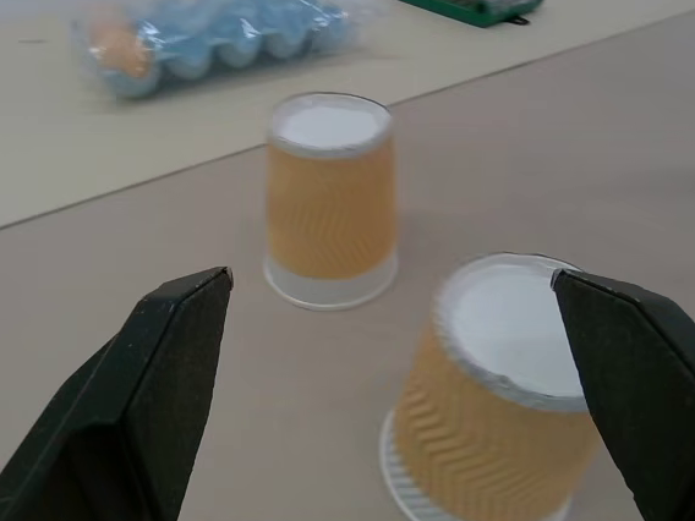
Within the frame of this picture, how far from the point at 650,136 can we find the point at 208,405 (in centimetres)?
38.9

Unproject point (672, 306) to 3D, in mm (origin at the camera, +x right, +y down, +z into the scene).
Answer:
(50, 7, 73)

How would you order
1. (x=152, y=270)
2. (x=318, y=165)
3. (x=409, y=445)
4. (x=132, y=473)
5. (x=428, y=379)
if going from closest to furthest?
1. (x=132, y=473)
2. (x=428, y=379)
3. (x=409, y=445)
4. (x=318, y=165)
5. (x=152, y=270)

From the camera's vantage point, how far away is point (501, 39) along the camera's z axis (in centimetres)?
50.3

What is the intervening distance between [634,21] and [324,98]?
52.6 centimetres

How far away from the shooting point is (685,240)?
270mm

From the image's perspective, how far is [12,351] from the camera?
0.216 meters

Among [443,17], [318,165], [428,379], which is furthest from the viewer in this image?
[443,17]

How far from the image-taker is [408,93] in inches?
15.99

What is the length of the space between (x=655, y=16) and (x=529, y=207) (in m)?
0.460

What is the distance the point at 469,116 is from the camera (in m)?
0.378

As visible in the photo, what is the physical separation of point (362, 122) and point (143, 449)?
0.544 feet

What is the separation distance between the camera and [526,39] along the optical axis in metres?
0.504

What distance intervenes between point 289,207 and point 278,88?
0.246 meters

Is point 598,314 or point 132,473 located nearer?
point 132,473

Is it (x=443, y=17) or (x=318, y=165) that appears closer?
(x=318, y=165)

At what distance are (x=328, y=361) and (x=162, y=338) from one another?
0.486ft

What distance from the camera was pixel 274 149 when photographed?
0.195m

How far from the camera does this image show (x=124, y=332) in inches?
2.79

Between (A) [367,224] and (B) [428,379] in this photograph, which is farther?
(A) [367,224]

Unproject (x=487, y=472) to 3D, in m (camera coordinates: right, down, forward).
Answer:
(0.040, 0.060, 0.137)

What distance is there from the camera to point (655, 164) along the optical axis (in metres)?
0.329

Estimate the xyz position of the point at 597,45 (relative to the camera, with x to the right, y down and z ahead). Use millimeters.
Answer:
(262, -226, 497)
